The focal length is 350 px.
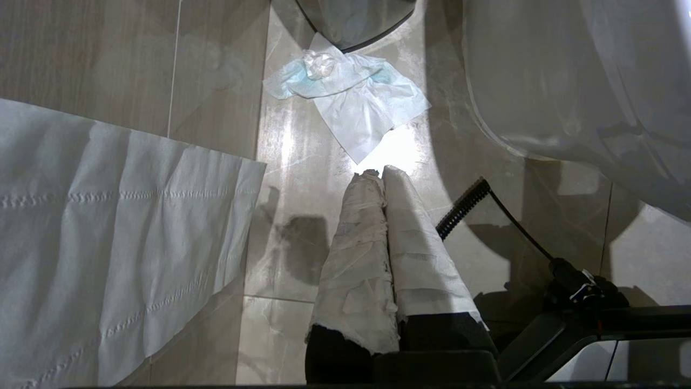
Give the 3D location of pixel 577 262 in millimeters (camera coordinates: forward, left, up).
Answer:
(577, -391, -103)

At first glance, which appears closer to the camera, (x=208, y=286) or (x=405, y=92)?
(x=208, y=286)

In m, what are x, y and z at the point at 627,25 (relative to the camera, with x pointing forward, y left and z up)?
(0.211, -0.174, 0.109)

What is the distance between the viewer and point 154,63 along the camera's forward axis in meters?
0.284

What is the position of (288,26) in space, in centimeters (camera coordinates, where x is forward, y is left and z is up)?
(58.5, 9.6, 29.6)

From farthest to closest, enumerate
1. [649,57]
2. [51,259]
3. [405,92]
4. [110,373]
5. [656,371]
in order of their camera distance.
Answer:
[405,92] → [656,371] → [649,57] → [110,373] → [51,259]

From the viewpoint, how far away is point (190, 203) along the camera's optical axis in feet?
0.577

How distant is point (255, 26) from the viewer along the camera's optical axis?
20.39 inches

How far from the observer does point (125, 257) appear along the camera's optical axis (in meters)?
0.134

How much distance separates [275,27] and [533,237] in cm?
55.9

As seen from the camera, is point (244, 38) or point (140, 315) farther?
point (244, 38)

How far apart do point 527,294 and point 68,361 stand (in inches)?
24.91

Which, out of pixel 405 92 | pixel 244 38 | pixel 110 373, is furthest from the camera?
pixel 405 92

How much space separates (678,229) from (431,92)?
1.544 feet

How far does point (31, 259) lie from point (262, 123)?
1.688 feet

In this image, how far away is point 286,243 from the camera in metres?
0.579

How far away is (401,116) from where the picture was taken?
57.9cm

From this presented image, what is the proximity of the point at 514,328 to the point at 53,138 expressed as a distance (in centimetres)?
66.5

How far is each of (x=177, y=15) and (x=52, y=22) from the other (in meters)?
0.134

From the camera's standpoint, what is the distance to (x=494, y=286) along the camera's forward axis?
58.9 centimetres

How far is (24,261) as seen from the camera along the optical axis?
9.1 centimetres

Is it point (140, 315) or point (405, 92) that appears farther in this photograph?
point (405, 92)

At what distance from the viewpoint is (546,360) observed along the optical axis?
1.161ft
